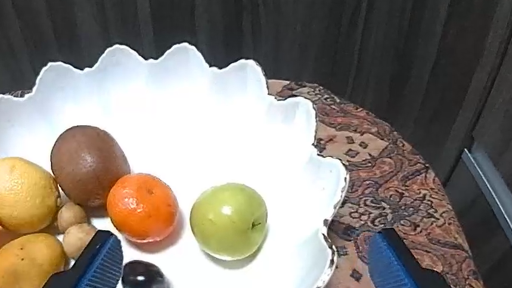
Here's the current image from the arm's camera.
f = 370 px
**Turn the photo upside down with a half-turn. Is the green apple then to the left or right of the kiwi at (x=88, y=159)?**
Left

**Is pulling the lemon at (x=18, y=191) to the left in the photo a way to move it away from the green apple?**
Yes

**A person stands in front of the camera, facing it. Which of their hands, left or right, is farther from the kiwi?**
Left

